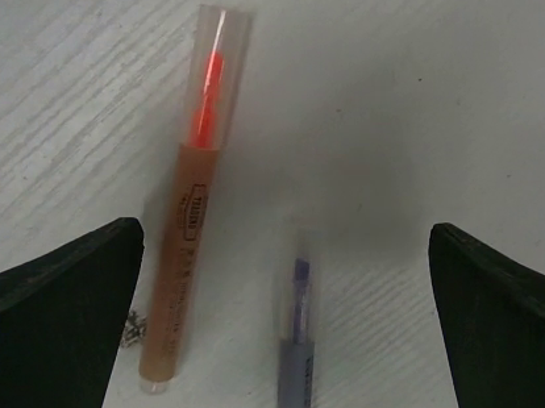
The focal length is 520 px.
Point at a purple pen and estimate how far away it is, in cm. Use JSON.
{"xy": [296, 377], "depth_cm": 16.4}
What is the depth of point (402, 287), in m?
0.164
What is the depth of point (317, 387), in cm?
17.1
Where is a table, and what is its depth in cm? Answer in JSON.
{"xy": [478, 7], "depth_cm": 14.4}
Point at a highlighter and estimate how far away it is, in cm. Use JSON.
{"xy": [191, 244], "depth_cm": 15.1}
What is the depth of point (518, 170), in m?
0.156
